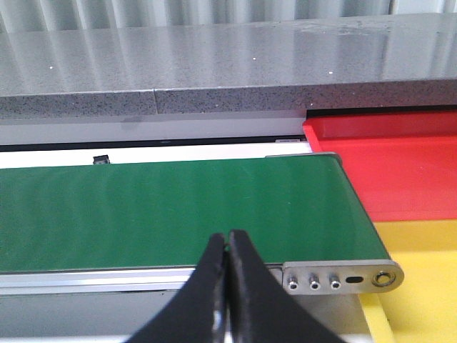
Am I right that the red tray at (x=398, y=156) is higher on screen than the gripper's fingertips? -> Yes.
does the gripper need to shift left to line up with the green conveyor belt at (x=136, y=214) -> yes
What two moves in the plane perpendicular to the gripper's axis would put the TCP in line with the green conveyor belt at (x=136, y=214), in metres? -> In the tool frame, pointing the fingers straight at the green conveyor belt at (x=136, y=214) calls for a shift of 0.081 metres to the left and 0.075 metres down.
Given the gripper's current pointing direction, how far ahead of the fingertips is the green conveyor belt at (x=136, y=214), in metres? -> The gripper's remaining advance to be level with the green conveyor belt at (x=136, y=214) is 0.166 metres.
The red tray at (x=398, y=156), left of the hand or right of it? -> With the gripper as reference, the red tray at (x=398, y=156) sits to the right.
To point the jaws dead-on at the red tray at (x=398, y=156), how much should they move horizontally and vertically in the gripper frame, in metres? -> To line the gripper up with the red tray at (x=398, y=156) in its own frame, it should move 0.231 metres to the right and 0.091 metres down.
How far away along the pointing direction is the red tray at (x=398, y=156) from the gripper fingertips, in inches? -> The fingertips would come level with the red tray at (x=398, y=156) after a forward move of 14.2 inches.
